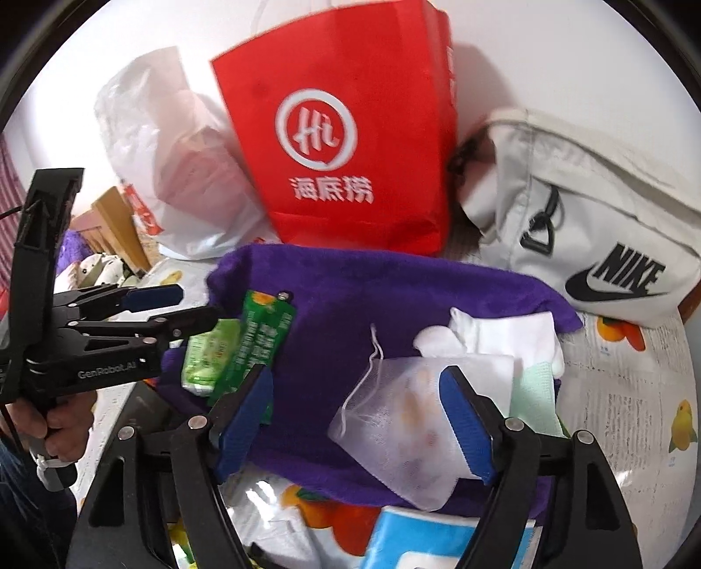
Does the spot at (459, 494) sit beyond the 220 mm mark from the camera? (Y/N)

N

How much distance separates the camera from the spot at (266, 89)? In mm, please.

191 mm

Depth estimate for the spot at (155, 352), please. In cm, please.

10.6 cm

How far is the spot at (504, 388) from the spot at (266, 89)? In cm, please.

31.4 cm

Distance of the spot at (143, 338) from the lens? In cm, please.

10.5 cm

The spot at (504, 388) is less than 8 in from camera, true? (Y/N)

Y

